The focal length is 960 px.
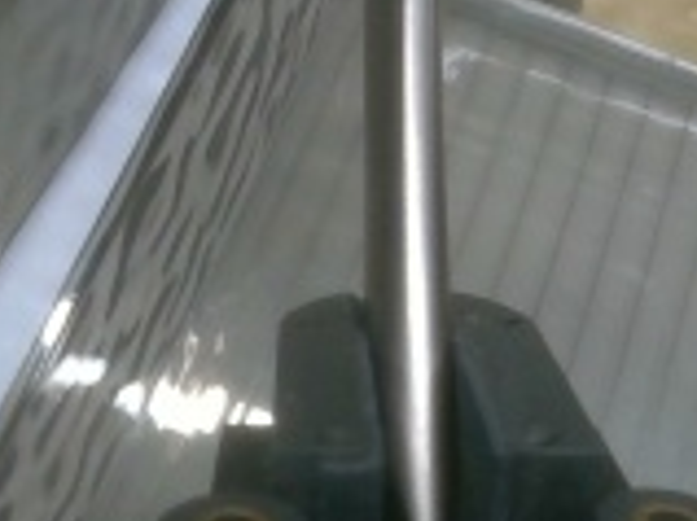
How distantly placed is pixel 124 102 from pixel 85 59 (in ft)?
0.072

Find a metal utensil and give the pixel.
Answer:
(396,111)

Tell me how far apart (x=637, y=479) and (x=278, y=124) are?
110 millimetres

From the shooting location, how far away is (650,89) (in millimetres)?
235

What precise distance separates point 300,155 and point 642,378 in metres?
0.090

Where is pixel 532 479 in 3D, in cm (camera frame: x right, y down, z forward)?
(1.4, 1.7, 7.2)

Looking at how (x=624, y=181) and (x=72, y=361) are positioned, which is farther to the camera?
(x=624, y=181)

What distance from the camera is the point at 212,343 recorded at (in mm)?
200

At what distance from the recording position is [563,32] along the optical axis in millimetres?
238

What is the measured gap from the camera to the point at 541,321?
210 millimetres

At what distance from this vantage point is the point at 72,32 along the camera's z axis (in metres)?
0.187

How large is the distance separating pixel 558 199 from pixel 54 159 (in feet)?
0.370

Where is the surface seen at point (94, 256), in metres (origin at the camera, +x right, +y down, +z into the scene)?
(-0.034, -0.001, 0.127)

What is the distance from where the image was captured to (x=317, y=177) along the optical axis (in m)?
0.217

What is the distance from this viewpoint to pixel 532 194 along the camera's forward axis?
0.725 feet

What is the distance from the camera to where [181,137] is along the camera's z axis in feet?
0.486
